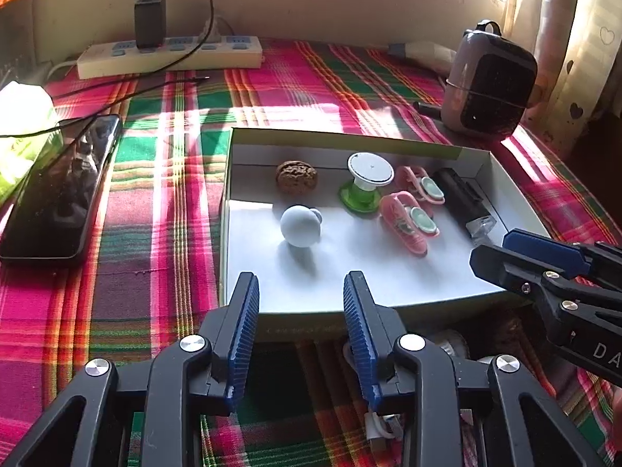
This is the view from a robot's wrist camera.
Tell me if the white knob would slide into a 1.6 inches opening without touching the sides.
Yes
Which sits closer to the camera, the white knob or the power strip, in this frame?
white knob
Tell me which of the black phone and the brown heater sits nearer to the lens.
black phone
